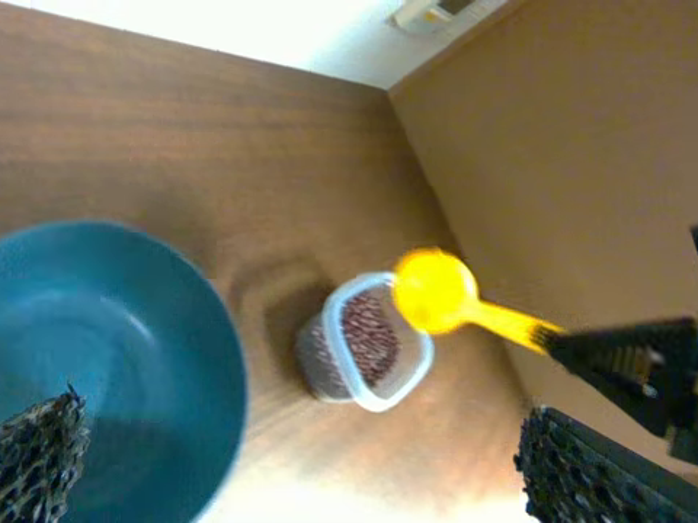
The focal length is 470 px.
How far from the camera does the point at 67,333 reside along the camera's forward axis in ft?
0.896

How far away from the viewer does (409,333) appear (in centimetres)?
55.5

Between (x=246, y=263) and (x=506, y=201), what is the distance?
1.857 ft

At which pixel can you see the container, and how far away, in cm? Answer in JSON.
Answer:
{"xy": [416, 374], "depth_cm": 50.2}

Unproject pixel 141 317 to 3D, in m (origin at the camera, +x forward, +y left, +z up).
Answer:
(0.303, 0.138, -0.037)

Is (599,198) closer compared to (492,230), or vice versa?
(599,198)

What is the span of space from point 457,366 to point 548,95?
0.477 meters

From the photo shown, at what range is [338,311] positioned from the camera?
43.4cm

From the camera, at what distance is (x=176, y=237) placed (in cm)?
41.3

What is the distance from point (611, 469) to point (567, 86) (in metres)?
0.851

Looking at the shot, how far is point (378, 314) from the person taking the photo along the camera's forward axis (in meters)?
0.542

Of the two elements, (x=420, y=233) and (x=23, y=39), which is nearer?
(x=23, y=39)

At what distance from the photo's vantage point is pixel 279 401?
434mm

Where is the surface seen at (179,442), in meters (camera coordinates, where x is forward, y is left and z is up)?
(0.281, 0.104, -0.111)

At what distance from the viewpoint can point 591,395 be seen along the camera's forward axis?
0.855 m

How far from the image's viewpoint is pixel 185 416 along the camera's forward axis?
0.955 feet

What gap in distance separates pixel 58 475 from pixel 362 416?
0.461 metres

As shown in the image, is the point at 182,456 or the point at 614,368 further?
the point at 614,368
